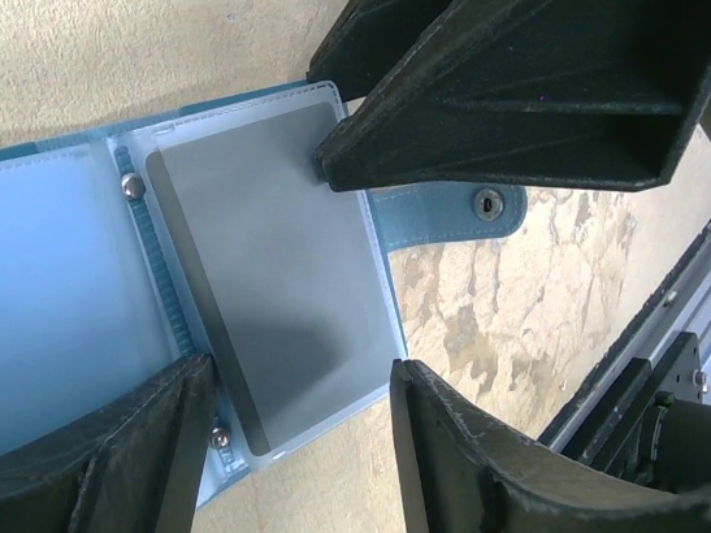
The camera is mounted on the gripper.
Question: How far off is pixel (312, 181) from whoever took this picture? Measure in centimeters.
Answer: ~15.3 centimeters.

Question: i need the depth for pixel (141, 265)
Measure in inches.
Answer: ~5.0 inches.

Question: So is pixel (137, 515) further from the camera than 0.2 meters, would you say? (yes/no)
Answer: No.

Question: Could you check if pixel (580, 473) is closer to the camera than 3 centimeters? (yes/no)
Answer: No.

